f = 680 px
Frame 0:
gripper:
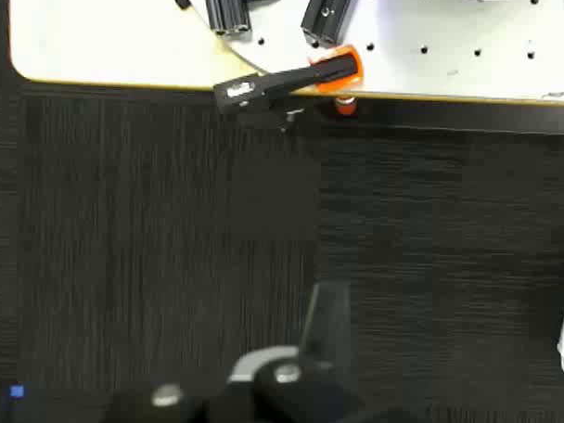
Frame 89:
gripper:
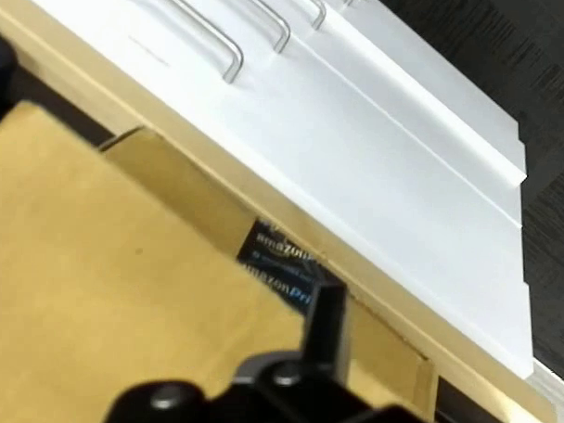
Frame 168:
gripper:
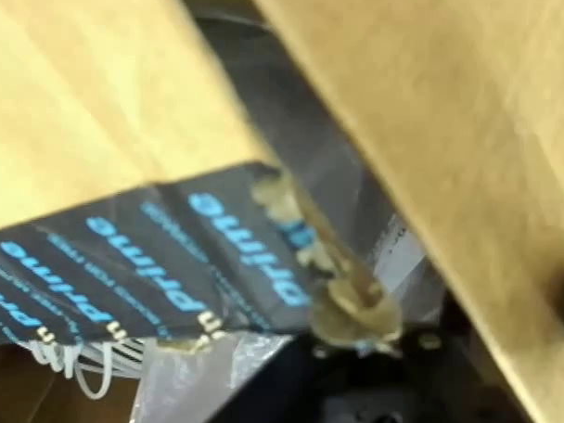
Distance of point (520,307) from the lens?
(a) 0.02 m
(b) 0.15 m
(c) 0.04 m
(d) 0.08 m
(b)

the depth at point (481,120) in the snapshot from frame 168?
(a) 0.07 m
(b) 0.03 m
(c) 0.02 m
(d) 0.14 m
(d)

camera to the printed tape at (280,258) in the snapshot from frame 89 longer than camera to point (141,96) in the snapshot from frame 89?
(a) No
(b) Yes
(a)

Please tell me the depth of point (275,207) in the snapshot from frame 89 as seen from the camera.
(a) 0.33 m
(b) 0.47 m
(b)

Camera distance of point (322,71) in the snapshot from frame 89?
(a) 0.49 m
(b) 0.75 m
(b)

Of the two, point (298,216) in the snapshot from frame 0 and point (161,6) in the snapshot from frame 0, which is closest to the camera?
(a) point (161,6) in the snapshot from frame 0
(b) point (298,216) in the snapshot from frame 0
(a)

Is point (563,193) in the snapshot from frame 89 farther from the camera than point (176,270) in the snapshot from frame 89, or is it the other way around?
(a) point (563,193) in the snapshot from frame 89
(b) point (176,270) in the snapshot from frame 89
(a)

